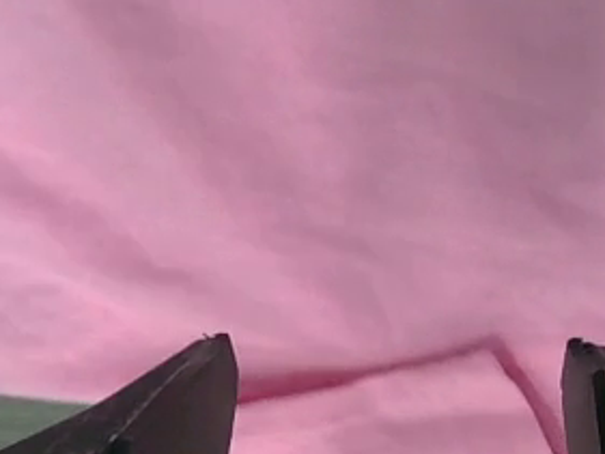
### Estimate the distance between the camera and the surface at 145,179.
Roughly 24.1 cm from the viewpoint.

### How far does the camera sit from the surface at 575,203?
20.0 cm, roughly.

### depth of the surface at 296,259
23.4 cm.

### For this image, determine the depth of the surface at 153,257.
The surface at 153,257 sits about 25.0 cm away.

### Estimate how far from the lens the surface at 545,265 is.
20.9 cm or so.

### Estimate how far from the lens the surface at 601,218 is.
It's about 19.9 cm away.

